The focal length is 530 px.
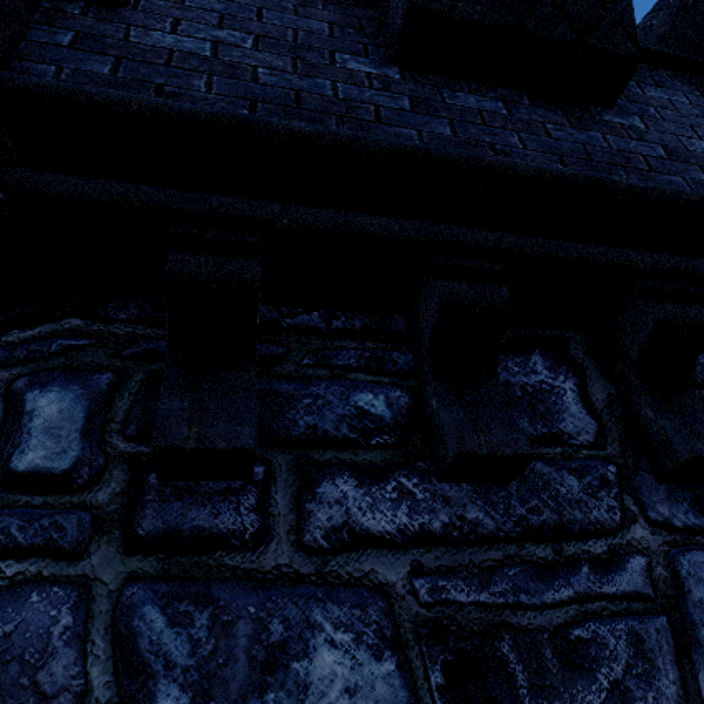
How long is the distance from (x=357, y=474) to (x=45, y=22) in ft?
7.55

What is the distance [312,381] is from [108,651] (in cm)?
114

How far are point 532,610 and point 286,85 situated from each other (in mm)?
2408

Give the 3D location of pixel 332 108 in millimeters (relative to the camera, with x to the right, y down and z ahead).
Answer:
(-85, -1076, 2508)

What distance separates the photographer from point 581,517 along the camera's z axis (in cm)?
201

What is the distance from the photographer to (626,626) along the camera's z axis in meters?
1.76

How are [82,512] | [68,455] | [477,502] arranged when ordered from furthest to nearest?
[477,502], [68,455], [82,512]

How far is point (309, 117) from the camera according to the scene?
2.42 m

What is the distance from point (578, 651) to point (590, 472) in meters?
0.73

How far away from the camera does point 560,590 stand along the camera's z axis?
180 centimetres

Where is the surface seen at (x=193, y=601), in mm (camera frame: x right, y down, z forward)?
(-475, 752, 1528)

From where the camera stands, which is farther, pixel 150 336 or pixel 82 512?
pixel 150 336

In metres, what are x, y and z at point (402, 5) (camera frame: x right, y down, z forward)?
(0.25, -1.67, 2.76)

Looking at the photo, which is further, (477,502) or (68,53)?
(68,53)

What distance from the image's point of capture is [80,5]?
2.56 metres

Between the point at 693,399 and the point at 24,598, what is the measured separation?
2689 millimetres

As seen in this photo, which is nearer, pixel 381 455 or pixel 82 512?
pixel 82 512

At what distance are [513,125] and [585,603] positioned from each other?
7.46 ft

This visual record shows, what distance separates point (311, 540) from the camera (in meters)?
1.72

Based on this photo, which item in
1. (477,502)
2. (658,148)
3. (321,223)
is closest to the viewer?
(477,502)

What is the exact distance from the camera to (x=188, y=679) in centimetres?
140

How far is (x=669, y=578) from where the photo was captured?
192 cm

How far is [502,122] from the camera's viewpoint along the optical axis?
2813mm
